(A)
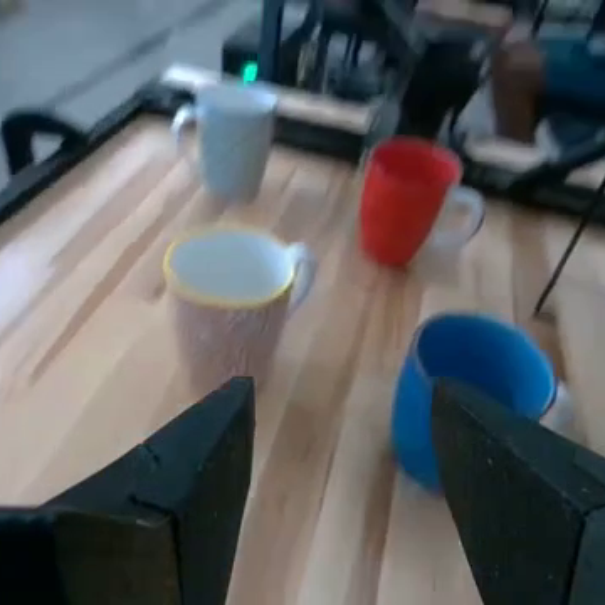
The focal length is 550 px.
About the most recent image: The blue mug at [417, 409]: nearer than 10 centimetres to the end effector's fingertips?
No
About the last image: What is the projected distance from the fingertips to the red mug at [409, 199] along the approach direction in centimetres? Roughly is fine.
39 centimetres
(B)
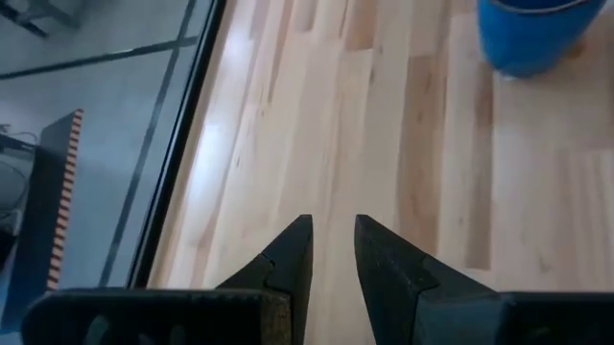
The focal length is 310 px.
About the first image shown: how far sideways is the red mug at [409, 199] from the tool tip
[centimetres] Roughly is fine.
8 centimetres right
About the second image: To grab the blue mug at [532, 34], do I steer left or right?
Right
